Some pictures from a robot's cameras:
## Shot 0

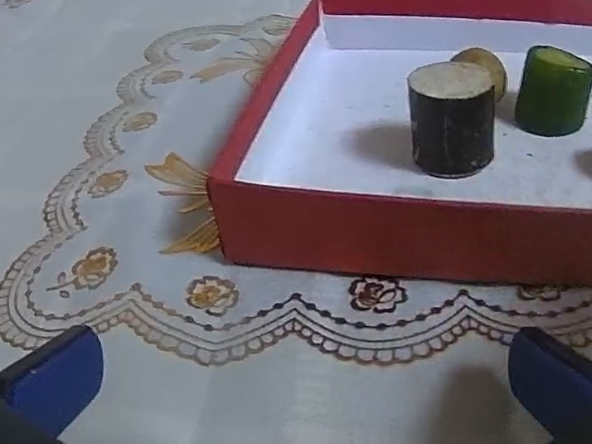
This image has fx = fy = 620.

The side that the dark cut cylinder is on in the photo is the right.
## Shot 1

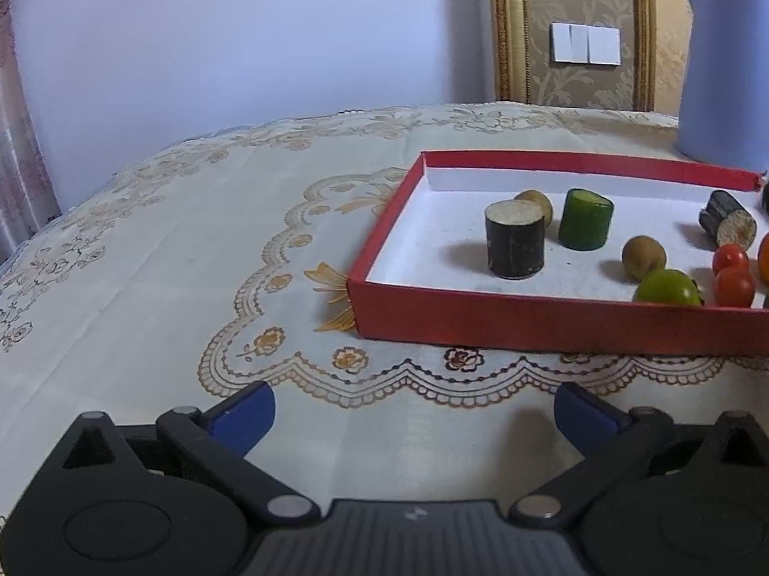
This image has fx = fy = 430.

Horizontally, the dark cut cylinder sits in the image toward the right.
